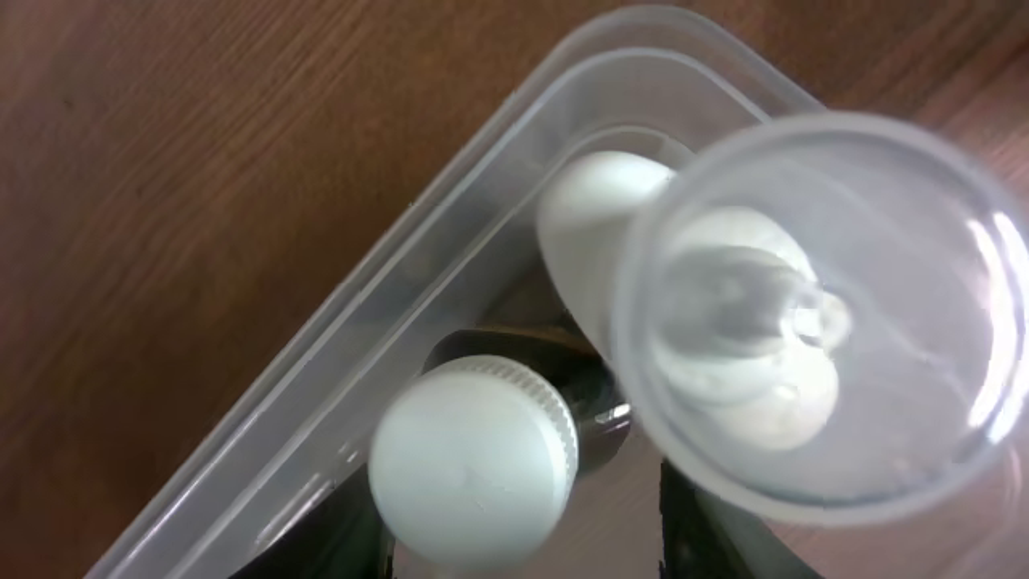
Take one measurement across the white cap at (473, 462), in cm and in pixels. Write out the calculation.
Physical span ≈ 2.7 cm
Opposite edges: (370, 462), (576, 462)
Span in pixels = 576 − 370 = 206 px
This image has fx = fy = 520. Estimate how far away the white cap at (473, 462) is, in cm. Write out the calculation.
Distance from the camera = focal length × physical span / span in pixels = 520 × 2.7 / 206 = 6.8 cm
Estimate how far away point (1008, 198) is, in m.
0.161
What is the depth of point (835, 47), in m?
0.173
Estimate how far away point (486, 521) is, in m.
0.066
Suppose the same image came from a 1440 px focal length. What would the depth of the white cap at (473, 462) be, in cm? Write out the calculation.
Distance from the camera = focal length × physical span / span in pixels = 1440 × 2.7 / 206 = 18.9 cm
